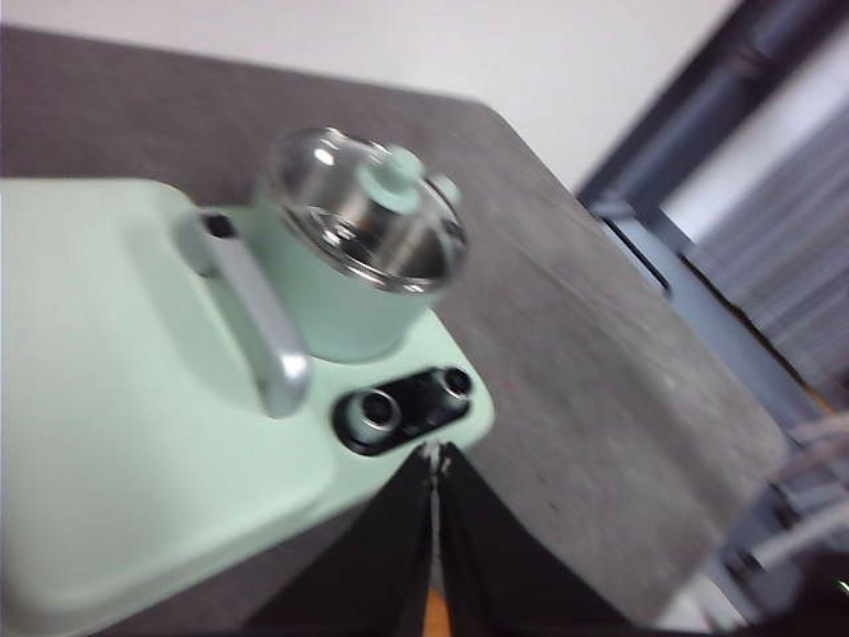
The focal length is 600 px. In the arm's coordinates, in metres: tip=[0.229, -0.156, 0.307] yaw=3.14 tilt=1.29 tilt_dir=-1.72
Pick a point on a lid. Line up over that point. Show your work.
Lid: pixel (358, 198)
Where the gripper would land: below the image
Error right in the image ≈ -0.001 m
Error up in the image ≈ 0.311 m
Image right, in the arm's axes = (cos(yaw), sin(yaw)) = (cos(3.14), sin(3.14)) = (-1.000, 0.002)
Image up, in the arm's axes = (-sin(yaw), cos(yaw)) = (-0.002, -1.000)
Move = error right × image right + error up × image up = -0.001 × (-1.000, 0.002) + 0.311 × (-0.002, -1.000) = (0.000, -0.311) m
Target = tip + move = (0.229, -0.156) + (0.000, -0.311) = (0.229, -0.467) m
Length of the move = √(0.000² + (-0.311)²) = 0.311 m
Already lined up (within 0.02 m)? 0.311 ≥ 0.02, so no
